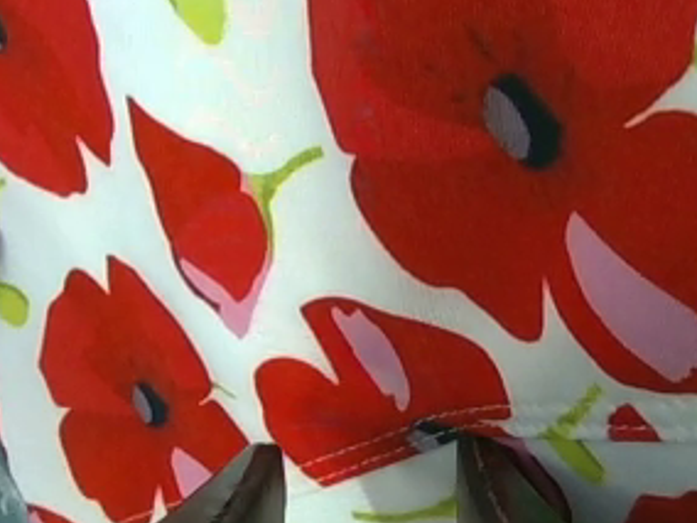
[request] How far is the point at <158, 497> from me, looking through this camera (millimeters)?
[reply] 208 millimeters.
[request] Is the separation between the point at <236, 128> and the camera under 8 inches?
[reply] Yes.
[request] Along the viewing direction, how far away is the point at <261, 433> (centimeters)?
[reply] 16.1 centimeters.
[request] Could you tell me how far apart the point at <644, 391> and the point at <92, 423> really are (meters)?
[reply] 0.145 meters.
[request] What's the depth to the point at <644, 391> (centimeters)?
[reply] 10.1 centimeters.
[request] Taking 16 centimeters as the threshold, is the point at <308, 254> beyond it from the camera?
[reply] No.
